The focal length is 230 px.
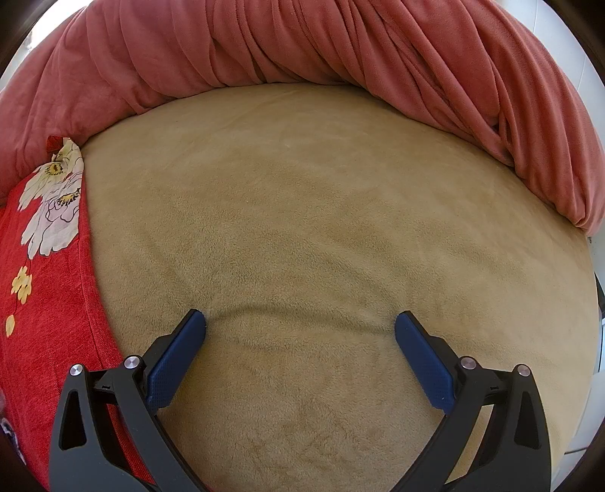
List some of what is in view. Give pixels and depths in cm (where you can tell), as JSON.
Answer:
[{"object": "beige bed cover", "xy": [321, 226], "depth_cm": 12.3}, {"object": "bunched red blanket", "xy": [339, 44]}]

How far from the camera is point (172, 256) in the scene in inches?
4.25

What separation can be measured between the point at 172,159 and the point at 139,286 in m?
0.112

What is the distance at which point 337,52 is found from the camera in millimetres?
189

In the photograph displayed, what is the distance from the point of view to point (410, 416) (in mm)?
71

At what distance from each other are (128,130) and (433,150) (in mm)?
355

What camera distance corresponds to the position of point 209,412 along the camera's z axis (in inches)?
2.75

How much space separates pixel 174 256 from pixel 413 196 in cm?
15.0

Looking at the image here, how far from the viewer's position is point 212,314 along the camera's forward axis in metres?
0.094

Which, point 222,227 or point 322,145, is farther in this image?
point 322,145

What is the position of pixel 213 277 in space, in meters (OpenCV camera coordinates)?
(-0.041, 0.013, 0.103)

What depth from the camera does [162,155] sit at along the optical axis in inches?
6.43

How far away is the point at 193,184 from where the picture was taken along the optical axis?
0.139 meters

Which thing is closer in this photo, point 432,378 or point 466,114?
point 432,378

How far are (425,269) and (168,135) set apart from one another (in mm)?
251

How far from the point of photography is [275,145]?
0.546ft

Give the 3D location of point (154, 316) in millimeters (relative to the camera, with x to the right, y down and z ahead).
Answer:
(-68, 31, 89)

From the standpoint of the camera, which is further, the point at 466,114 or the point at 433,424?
the point at 466,114
